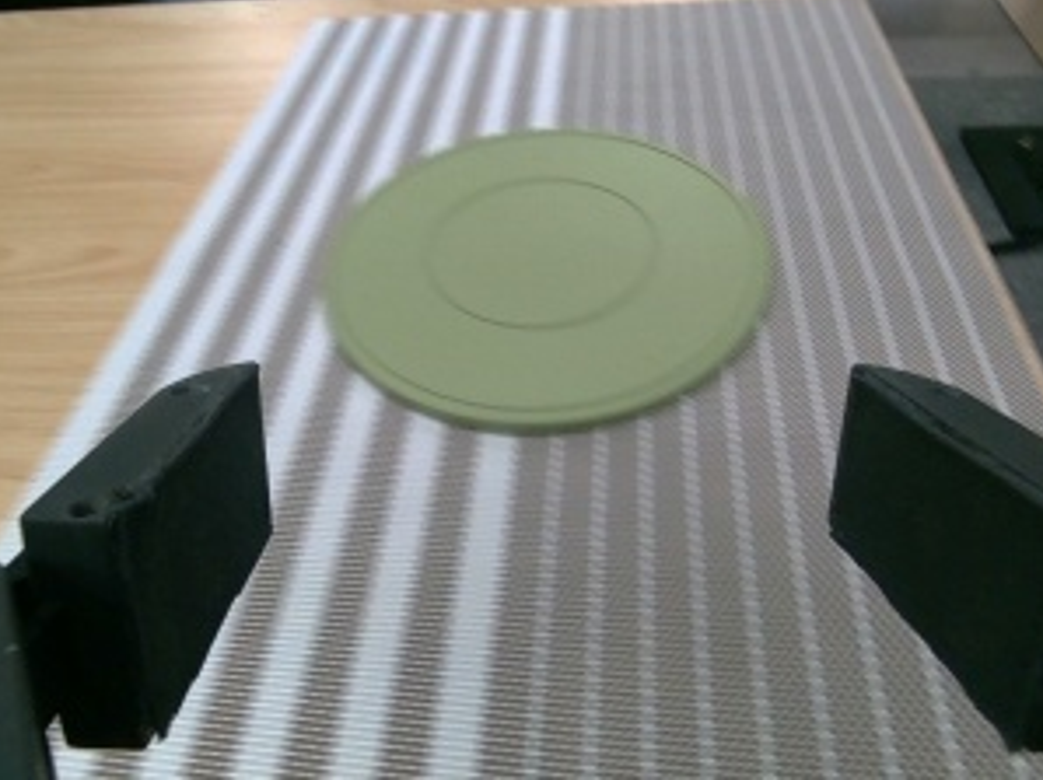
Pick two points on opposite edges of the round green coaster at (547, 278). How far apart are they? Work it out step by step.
Physical size ≈ 15.6 cm
Edges: (327, 279), (768, 279)
Size in the image = 768 - 327 = 441 px
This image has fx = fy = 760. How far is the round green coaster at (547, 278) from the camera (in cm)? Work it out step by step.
Distance from the camera = focal length * physical size / size in the image = 760 * 15.6 / 441 = 26.9 cm
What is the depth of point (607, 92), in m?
0.358
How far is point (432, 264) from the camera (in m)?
0.280
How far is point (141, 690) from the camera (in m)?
0.066
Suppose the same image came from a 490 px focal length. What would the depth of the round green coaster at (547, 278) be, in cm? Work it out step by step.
Distance from the camera = focal length * physical size / size in the image = 490 * 15.6 / 441 = 17.3 cm
